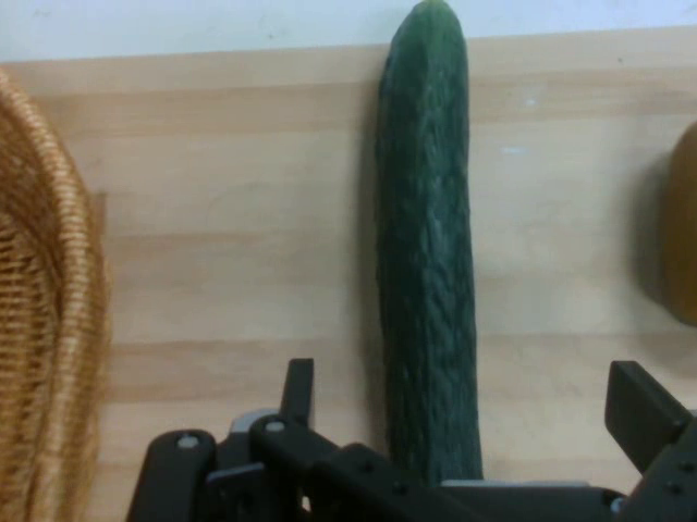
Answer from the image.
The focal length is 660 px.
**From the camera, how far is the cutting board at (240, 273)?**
27.6 cm

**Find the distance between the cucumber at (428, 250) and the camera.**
23.3 cm

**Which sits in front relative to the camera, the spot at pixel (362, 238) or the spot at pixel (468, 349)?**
the spot at pixel (468, 349)

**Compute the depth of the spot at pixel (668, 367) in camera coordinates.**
25.8 cm

